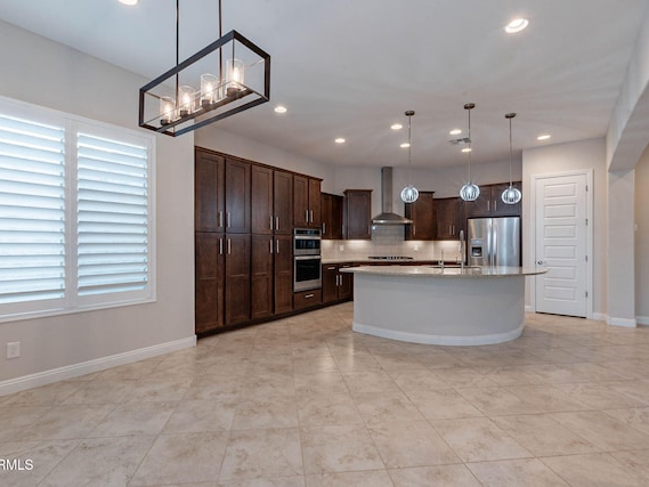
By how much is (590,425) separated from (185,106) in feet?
11.0

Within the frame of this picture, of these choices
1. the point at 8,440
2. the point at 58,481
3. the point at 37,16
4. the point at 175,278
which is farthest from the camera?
the point at 175,278

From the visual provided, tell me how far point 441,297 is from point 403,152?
11.0 feet

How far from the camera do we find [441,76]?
3.57m

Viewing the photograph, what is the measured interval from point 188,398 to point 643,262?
654 centimetres

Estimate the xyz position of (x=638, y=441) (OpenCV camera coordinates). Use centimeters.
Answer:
(192, 121, 218)

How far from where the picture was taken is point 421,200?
7.77 meters

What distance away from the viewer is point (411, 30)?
2810mm

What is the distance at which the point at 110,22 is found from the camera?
271 cm

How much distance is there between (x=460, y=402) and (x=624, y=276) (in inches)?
168

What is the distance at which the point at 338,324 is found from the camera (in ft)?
17.5

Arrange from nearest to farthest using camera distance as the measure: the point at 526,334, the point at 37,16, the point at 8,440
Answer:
the point at 8,440 < the point at 37,16 < the point at 526,334

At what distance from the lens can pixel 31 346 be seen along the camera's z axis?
285 cm

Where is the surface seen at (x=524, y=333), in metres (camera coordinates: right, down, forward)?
(2.67, 1.21, 4.74)

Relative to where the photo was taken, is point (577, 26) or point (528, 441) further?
point (577, 26)

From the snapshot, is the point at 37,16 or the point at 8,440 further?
the point at 37,16

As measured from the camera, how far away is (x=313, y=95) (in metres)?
4.01

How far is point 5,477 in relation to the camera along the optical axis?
178 centimetres

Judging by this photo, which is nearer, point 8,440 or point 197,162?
point 8,440

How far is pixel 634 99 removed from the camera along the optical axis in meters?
3.20

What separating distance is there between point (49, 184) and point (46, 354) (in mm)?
1457

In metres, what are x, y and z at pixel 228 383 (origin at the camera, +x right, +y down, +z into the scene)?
(-0.83, 1.22, 3.00)

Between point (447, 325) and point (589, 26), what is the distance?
10.2ft
